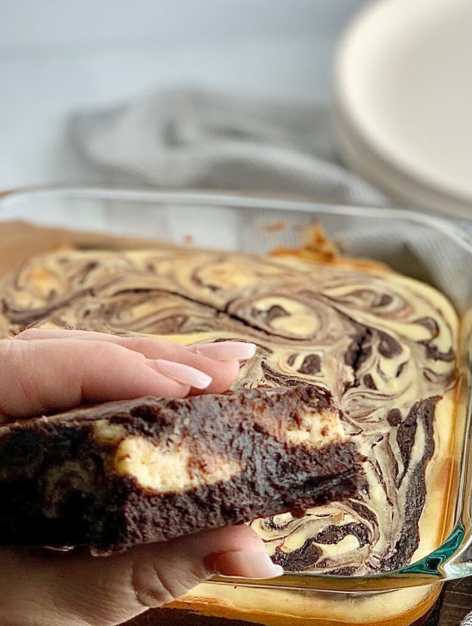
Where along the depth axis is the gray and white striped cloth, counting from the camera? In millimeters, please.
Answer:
I'd say 984 millimeters.
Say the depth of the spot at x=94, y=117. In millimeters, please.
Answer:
1052 millimeters, roughly.
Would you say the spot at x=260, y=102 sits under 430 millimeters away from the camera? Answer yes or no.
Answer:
no
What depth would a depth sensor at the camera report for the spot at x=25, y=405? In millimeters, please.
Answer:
541 millimeters or so.
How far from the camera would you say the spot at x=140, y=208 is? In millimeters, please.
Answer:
It's 799 millimeters away.
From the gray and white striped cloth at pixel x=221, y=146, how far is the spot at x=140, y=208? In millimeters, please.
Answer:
My estimate is 202 millimeters.
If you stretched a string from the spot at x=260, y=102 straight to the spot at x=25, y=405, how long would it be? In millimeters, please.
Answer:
I get 576 millimeters.
